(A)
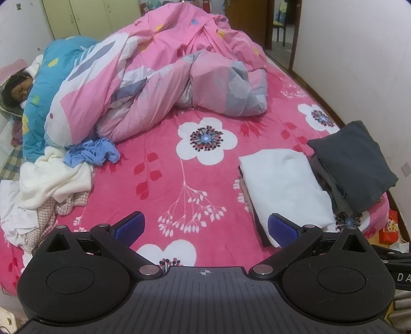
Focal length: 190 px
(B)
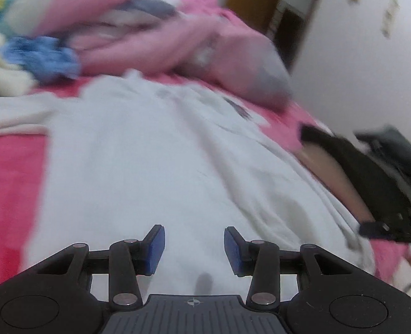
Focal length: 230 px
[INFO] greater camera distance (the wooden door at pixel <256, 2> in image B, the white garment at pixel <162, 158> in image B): wooden door
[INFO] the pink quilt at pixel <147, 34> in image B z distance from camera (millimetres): 564
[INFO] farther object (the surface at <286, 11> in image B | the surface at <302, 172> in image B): surface at <286, 11> in image B
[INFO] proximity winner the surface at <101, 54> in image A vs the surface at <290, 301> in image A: surface at <290, 301> in image A
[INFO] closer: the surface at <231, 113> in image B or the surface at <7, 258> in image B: surface at <7, 258> in image B
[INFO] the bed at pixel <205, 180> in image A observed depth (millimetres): 624
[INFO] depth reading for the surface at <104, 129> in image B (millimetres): 302
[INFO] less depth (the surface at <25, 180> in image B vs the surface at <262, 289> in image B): surface at <262, 289> in image B
